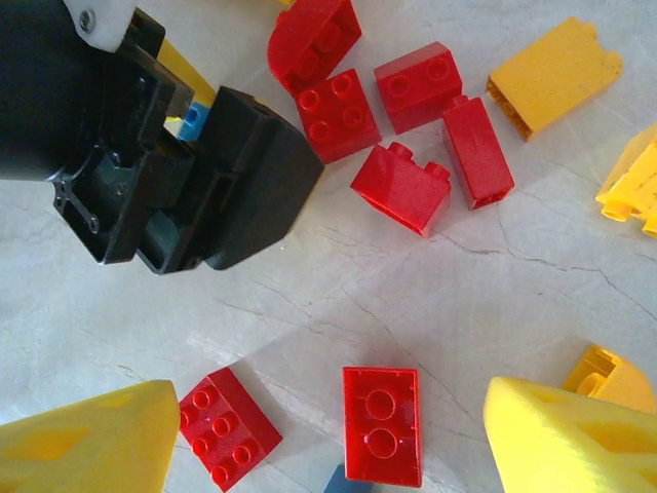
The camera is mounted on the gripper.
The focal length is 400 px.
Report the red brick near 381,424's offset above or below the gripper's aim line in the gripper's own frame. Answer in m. 0.069 meters down
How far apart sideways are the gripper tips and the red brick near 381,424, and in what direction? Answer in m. 0.023 meters to the right
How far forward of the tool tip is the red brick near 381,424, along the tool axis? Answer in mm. 52 millimeters
